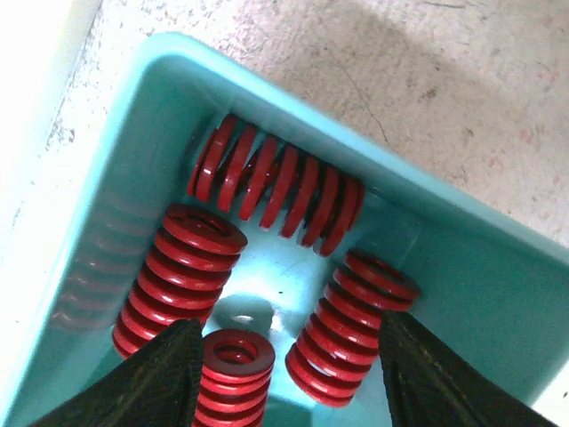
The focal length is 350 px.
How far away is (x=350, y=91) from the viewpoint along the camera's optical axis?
0.13 metres

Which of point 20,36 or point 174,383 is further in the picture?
point 20,36

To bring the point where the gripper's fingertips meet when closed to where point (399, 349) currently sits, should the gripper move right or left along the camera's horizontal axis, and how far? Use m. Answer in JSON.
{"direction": "right", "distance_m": 0.025}

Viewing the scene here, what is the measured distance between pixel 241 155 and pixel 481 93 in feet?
0.32

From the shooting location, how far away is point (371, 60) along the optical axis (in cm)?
12.6

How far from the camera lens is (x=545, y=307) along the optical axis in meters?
0.09

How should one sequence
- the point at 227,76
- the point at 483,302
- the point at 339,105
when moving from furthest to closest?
1. the point at 339,105
2. the point at 483,302
3. the point at 227,76

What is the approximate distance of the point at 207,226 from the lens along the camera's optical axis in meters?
0.12

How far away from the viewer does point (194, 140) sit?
117mm

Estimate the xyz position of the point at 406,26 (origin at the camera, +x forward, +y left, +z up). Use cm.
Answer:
(12.4, -4.5, 6.7)

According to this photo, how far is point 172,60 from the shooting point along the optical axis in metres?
0.06

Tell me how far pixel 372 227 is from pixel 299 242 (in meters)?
0.03

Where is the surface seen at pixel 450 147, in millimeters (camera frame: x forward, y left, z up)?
(135, -66, 25)

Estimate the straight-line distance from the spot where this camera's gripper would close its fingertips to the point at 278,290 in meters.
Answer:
0.05

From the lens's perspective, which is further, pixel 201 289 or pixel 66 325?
pixel 201 289

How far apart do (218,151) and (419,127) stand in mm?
78

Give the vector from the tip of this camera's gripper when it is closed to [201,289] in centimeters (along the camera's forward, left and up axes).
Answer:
(1.9, 2.8, 0.7)

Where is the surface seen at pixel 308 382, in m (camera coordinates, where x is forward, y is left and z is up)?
(0.124, -0.010, -0.062)

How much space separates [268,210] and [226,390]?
64 mm

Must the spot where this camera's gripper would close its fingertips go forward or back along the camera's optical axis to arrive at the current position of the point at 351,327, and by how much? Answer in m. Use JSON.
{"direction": "forward", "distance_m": 0.024}

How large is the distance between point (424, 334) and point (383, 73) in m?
0.09

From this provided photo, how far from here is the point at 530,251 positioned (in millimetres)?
84

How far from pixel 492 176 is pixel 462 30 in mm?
57

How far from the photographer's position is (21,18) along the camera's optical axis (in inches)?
4.51

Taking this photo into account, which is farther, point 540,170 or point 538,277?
point 540,170

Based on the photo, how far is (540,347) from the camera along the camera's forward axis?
0.292ft

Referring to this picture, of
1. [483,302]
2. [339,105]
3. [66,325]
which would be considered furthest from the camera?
[339,105]
